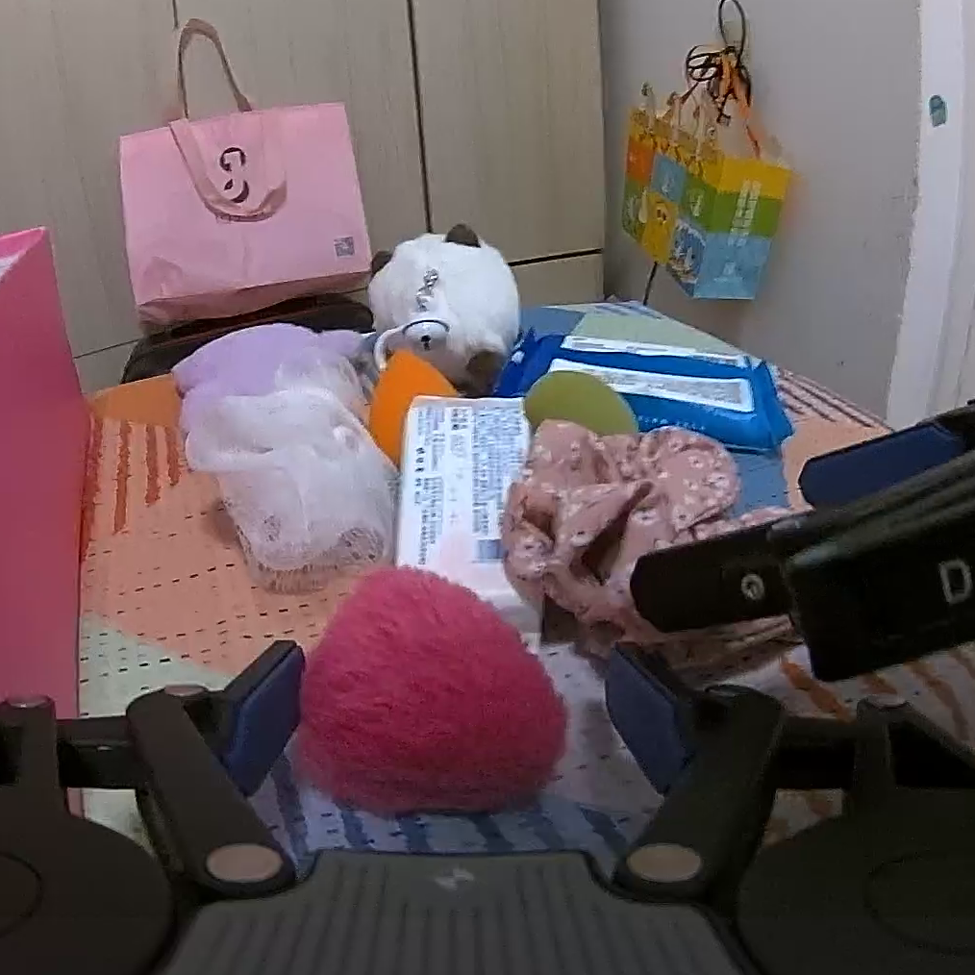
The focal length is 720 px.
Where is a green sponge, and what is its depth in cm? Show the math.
Position in the image: (583, 399)
Edges: (525, 398), (628, 406)
Apparent size = sqrt((628 - 525)^2 + (406 - 398)^2) = 103 px
Real size ≈ 3.8 cm
Depth = focal length * real size / apparent size = 720 * 3.8 / 103 = 26.6 cm
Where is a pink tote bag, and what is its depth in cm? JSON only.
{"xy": [240, 209], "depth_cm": 84.6}
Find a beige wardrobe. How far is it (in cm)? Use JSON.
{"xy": [443, 17], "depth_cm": 93.3}
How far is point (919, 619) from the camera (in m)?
0.083
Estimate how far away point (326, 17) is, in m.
0.867
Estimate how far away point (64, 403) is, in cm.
28.3
